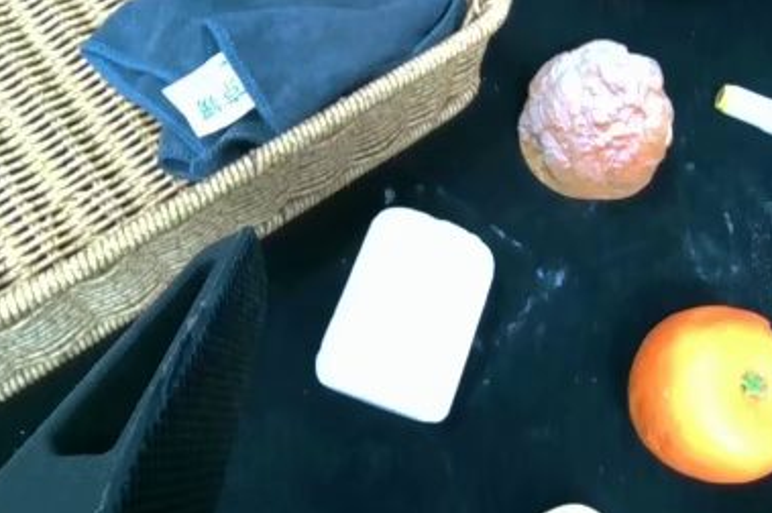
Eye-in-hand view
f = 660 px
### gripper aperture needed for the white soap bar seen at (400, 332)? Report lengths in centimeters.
5.8

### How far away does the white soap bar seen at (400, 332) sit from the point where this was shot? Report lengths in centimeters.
27.7

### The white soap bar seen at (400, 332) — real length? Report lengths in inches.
3.3

